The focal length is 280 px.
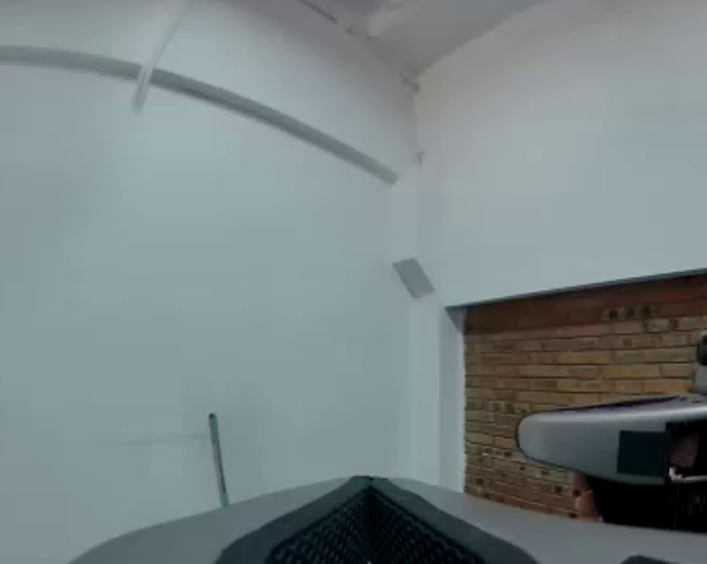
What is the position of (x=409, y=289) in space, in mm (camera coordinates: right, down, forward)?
(288, 34, 1440)

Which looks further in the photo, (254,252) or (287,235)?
(287,235)

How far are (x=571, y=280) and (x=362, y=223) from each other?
3.031 feet

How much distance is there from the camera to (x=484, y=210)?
1.301 meters

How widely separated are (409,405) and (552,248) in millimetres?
968

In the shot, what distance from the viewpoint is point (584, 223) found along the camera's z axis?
96.3 cm

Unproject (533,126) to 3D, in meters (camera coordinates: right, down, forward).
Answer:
(0.841, -0.784, 1.184)

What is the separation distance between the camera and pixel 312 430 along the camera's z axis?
0.947 m

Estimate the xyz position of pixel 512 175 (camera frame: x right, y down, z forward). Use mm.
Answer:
(735, -528, 1227)

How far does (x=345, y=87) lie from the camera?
1.382 m

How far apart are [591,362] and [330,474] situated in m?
1.154

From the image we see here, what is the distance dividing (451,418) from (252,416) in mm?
927

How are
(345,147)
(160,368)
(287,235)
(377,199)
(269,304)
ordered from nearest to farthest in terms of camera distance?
(160,368) → (269,304) → (287,235) → (345,147) → (377,199)

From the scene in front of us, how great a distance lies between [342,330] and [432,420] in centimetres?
61.9

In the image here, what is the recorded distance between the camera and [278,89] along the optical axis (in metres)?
1.118

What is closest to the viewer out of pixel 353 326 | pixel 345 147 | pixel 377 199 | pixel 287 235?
pixel 287 235

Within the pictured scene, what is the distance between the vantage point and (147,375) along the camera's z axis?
0.684 metres

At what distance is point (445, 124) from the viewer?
62.01 inches

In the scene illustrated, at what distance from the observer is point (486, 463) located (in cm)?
109.9

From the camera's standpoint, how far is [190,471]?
0.668 meters

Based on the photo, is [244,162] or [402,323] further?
[402,323]

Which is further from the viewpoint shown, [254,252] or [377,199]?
[377,199]

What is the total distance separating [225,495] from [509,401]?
48.08 inches
